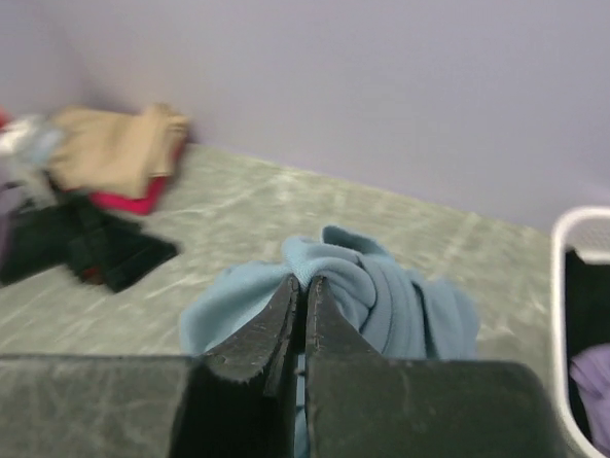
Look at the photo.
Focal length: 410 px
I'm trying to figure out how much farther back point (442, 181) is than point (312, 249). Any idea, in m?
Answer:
0.527
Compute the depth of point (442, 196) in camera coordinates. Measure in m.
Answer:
0.702
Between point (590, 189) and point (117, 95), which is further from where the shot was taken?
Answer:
point (117, 95)
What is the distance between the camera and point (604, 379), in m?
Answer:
0.480
